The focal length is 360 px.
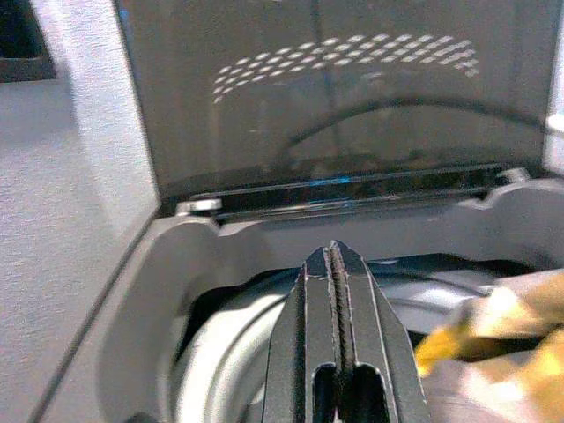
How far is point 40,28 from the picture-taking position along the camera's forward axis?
0.423 m

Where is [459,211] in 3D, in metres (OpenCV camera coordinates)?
(0.191, 0.002, 0.382)

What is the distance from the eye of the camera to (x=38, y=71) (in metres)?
0.416

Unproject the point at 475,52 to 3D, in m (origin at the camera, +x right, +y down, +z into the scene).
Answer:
(0.190, -0.155, 0.348)

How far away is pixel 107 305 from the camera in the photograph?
276 mm

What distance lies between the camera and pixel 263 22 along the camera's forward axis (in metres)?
0.331

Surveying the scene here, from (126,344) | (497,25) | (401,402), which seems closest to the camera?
(401,402)

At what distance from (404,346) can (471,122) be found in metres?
0.373

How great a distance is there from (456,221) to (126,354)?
0.340m

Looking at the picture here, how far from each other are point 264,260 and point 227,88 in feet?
0.640

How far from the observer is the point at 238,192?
403mm

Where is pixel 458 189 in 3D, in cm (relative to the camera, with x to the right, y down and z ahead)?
(19.8, -2.3, 39.8)

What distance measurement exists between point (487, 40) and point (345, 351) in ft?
1.254

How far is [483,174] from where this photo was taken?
395mm

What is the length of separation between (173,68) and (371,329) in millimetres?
349

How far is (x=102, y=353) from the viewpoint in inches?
9.31

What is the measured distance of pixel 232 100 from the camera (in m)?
0.362

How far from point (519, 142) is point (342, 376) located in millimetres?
419

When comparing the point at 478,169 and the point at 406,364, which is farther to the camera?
the point at 478,169

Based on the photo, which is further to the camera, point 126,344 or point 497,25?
point 497,25

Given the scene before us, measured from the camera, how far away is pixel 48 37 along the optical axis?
443 millimetres

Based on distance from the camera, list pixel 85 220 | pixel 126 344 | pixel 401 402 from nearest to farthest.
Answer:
pixel 401 402 < pixel 126 344 < pixel 85 220

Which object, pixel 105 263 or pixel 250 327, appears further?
pixel 250 327
